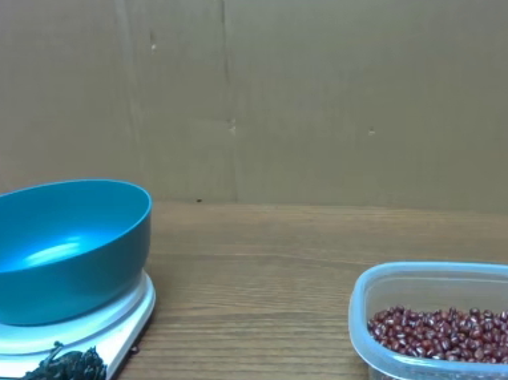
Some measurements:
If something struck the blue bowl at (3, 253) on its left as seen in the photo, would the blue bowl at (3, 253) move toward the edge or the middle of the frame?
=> The middle
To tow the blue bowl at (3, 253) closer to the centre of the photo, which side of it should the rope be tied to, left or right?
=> Right
